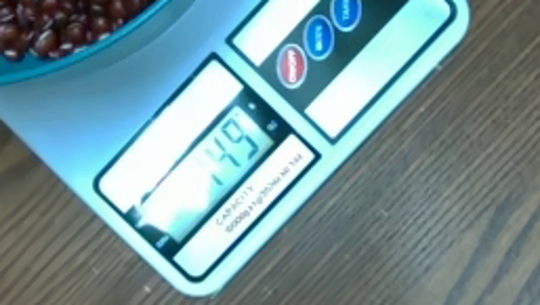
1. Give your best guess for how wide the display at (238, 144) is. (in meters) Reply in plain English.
The display at (238, 144) is approximately 0.020 m in width.
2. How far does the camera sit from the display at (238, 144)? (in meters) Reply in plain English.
The display at (238, 144) lies at roughly 0.254 m from the camera.
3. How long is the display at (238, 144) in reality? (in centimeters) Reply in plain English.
From one end to the other, the display at (238, 144) is roughly 5.3 cm.
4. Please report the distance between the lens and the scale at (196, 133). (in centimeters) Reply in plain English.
The depth of the scale at (196, 133) is 25.5 cm.
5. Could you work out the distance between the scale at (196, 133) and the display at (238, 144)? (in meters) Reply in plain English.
Measured point to point, the scale at (196, 133) and the display at (238, 144) are 0.016 m apart.
